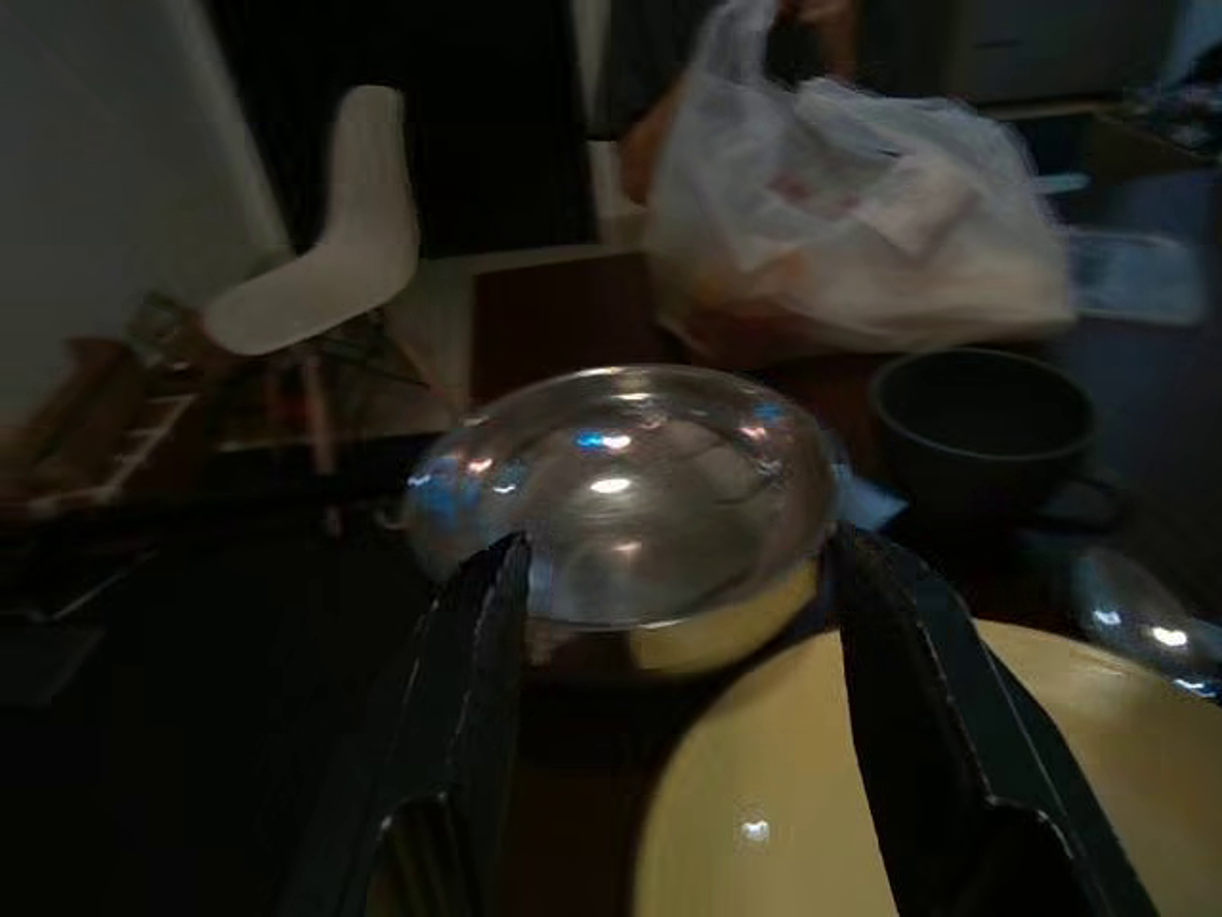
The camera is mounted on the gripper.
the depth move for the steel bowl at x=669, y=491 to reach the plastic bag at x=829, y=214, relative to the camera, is farther
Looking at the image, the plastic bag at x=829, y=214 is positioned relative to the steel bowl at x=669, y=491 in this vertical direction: up.
